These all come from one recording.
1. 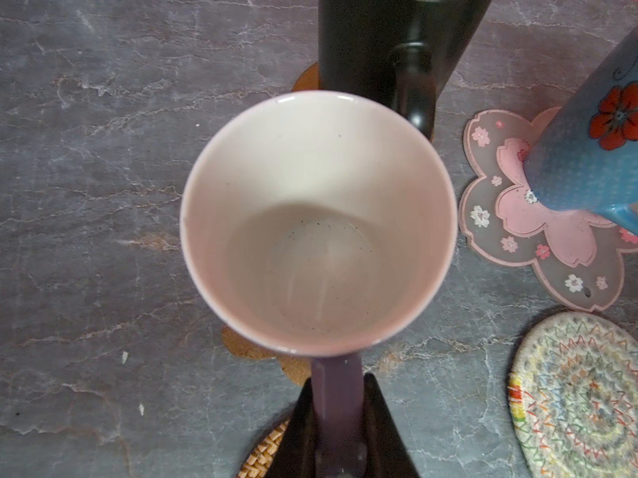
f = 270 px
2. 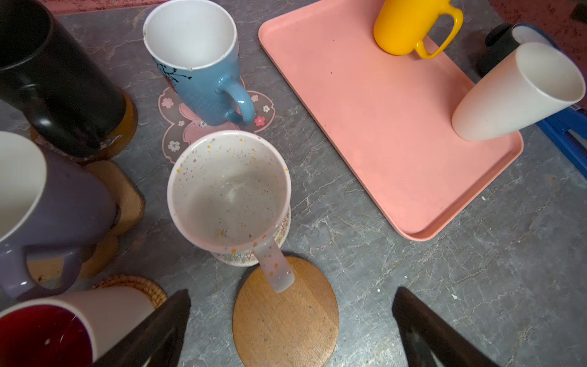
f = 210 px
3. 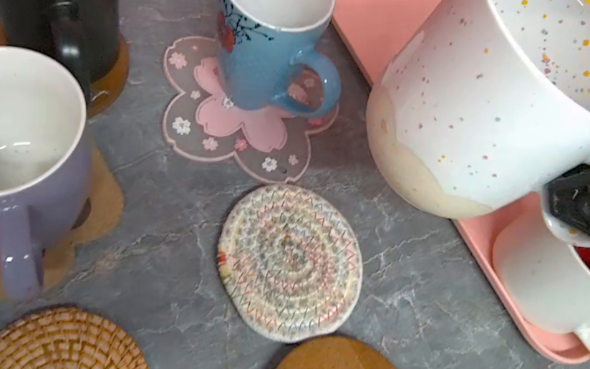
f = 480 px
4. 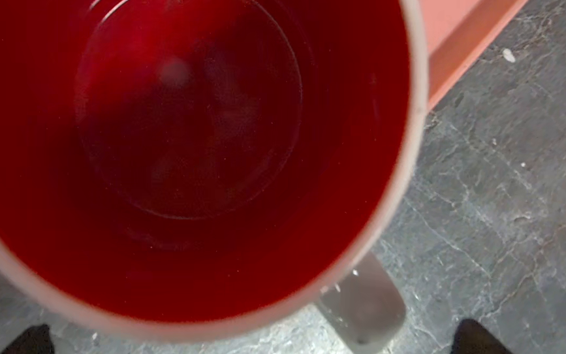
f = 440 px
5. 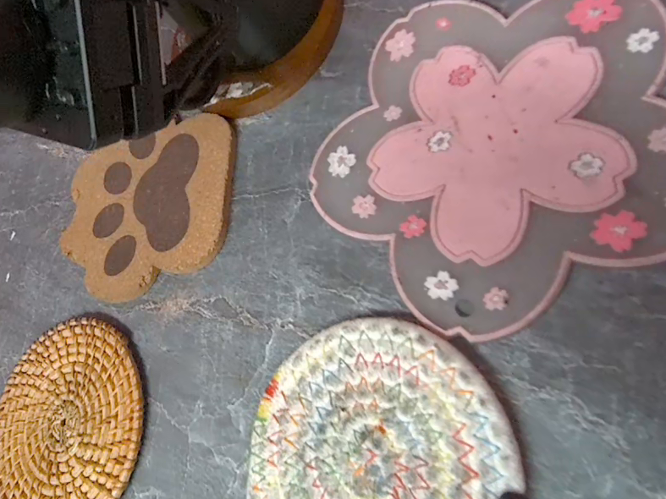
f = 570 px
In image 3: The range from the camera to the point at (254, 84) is 35.7 centimetres.
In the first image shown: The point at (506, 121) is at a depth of 20.4 centimetres.
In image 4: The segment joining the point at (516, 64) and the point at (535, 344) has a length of 9.9 centimetres.
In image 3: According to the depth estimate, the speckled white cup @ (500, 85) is 18.0 centimetres from the camera.
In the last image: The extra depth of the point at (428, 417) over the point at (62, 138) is 3.5 centimetres.
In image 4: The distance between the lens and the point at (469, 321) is 10.1 centimetres.
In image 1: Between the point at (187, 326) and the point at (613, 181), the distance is 25.2 centimetres.
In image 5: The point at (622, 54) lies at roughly 25.1 centimetres from the camera.
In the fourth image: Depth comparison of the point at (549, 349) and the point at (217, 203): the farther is the point at (549, 349).
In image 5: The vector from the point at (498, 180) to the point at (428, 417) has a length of 9.4 centimetres.
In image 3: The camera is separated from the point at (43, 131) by 30.6 centimetres.
